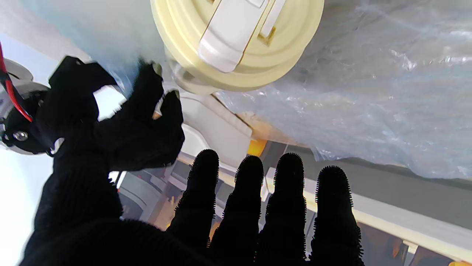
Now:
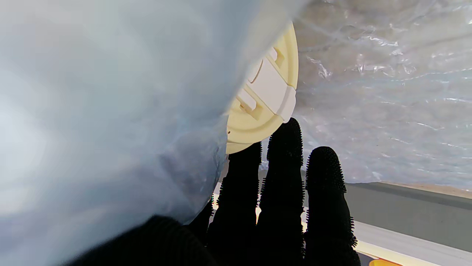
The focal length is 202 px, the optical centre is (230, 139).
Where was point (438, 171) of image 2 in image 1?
out of view
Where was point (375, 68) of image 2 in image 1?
[464, 58]
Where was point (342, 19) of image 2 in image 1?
[431, 18]
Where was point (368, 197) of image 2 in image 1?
[449, 195]
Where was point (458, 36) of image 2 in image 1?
out of view
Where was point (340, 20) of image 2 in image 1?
[430, 19]
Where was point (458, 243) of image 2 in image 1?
out of view
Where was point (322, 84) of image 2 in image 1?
[405, 74]
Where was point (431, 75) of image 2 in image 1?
out of view
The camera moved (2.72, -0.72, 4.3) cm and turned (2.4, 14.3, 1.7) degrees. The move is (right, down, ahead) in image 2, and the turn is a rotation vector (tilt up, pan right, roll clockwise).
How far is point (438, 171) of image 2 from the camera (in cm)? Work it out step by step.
In image 1: out of view, so can't triangulate
Depth ≈ 24.1 cm
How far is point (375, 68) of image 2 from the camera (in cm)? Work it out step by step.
In image 1: (464, 58)
Lens distortion: too large to triangulate
Depth ≈ 13.2 cm
